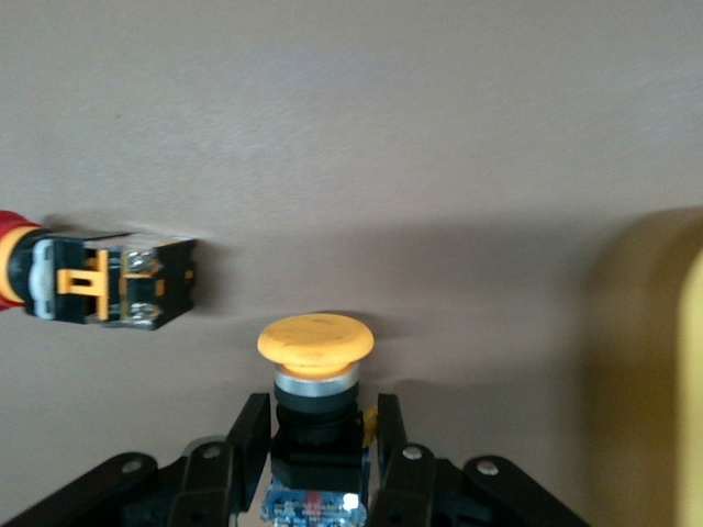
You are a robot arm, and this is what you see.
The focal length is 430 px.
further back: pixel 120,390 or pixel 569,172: pixel 120,390
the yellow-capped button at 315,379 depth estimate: 14cm
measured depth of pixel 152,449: 19cm
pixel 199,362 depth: 18cm
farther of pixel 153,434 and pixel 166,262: pixel 153,434
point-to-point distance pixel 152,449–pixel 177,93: 15cm
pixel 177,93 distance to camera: 16cm
